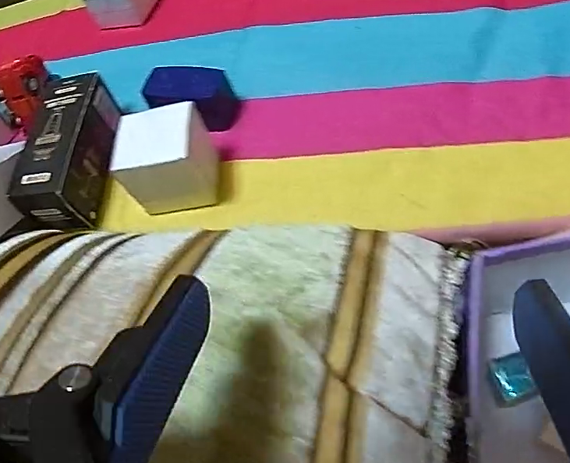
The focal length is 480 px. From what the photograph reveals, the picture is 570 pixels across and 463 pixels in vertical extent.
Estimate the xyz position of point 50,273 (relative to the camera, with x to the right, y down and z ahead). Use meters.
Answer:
(-0.099, 0.021, 0.184)

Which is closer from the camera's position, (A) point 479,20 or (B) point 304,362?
(B) point 304,362

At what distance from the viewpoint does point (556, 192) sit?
201 mm

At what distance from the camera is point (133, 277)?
0.574ft

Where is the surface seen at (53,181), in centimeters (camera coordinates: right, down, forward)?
(-11.8, -2.1, 22.3)

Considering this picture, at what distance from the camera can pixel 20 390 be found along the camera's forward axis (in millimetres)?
135

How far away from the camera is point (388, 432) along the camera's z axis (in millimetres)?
137

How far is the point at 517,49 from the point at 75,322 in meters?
0.264

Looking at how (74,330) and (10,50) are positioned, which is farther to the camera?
(10,50)

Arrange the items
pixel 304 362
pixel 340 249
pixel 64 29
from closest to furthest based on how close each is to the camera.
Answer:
pixel 304 362 < pixel 340 249 < pixel 64 29

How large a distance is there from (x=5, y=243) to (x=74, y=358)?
107 millimetres

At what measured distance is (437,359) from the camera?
16.7cm

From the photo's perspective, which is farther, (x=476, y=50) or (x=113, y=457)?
(x=476, y=50)

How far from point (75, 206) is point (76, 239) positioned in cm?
2.8

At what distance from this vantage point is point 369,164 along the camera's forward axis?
232mm

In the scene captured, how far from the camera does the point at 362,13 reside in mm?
283

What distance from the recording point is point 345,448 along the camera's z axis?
0.128 m

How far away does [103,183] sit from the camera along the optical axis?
10.27 inches

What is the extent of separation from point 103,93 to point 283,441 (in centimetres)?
22.1

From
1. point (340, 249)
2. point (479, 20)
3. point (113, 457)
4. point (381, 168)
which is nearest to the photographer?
point (113, 457)

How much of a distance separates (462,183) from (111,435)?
19.1 cm

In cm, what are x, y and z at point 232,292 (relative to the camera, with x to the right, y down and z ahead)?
(-1.8, 2.1, 16.6)

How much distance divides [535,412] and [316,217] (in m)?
0.179
